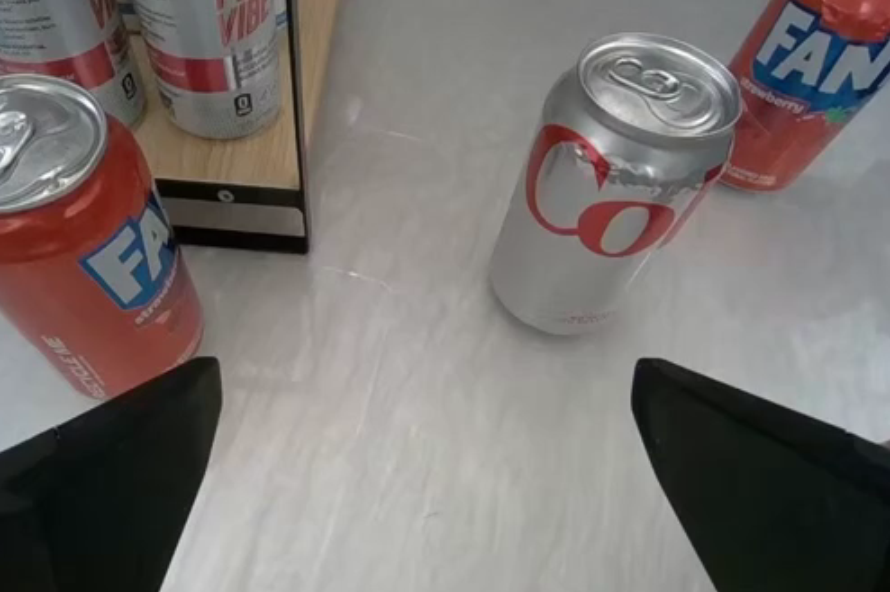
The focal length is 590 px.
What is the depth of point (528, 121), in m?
0.363
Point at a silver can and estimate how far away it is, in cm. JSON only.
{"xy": [642, 108], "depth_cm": 18.7}
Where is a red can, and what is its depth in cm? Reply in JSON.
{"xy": [36, 200], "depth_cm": 15.2}
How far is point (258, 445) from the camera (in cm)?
24.3
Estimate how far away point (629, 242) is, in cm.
21.0
